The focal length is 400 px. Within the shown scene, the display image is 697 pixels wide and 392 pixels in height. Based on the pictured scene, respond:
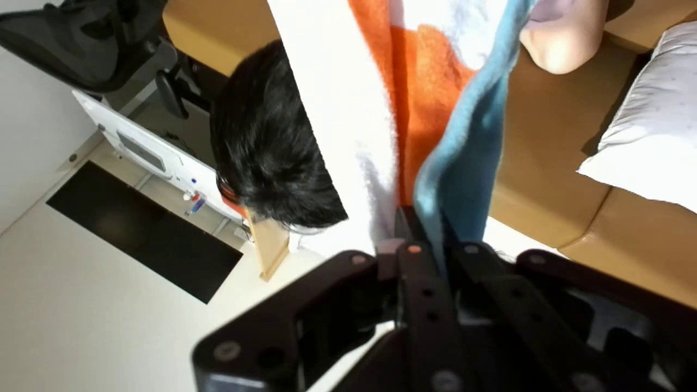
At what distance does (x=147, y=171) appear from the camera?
272.2 cm

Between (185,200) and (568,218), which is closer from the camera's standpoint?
(568,218)

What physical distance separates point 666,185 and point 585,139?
189 mm

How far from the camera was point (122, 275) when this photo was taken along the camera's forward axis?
7.889 ft

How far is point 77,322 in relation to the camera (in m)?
2.302

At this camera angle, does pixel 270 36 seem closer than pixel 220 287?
Yes

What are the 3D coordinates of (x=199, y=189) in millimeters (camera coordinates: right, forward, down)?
(-952, 2506, -45)

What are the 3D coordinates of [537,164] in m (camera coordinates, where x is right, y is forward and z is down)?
(0.410, 0.877, -0.071)

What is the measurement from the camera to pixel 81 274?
2.400 m

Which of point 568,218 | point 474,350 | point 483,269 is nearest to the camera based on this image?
point 474,350

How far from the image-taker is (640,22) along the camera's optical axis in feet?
2.821

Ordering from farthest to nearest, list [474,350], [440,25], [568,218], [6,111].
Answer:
[6,111] → [568,218] → [440,25] → [474,350]

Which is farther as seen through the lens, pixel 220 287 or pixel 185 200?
pixel 185 200

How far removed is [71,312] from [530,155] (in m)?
2.592

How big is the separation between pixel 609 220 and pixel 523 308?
0.946m

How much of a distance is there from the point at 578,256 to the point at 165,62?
1603 mm

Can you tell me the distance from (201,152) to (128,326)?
3.583 ft

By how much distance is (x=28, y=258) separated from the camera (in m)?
2.411

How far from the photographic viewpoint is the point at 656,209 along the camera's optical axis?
0.876 meters

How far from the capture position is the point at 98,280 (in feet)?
7.842

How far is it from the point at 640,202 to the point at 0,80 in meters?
2.748

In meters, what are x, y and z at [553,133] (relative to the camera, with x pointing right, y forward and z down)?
(0.446, 0.880, -0.139)

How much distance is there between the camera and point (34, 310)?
2.310 metres
